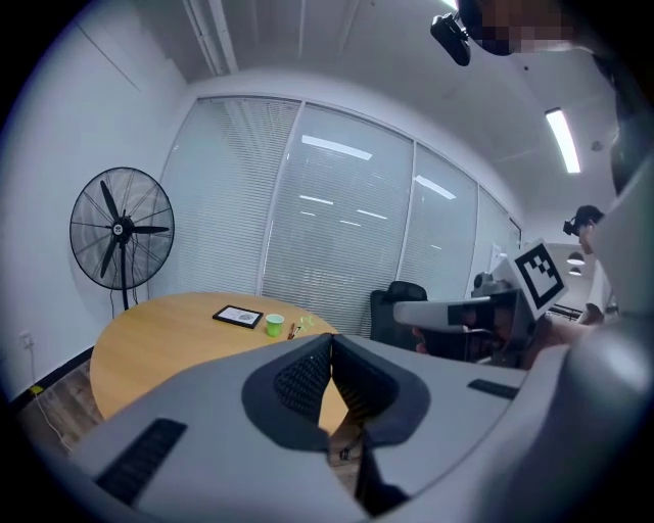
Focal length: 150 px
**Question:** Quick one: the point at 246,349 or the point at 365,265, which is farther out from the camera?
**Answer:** point at 365,265

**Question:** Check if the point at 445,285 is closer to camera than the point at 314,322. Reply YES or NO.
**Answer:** NO

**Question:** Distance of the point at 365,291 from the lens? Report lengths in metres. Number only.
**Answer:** 1.220

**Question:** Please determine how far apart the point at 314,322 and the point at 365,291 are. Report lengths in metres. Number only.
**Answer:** 0.563

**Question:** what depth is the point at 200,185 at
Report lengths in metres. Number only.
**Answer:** 0.915

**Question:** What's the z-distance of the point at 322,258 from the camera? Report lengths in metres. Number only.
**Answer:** 1.141

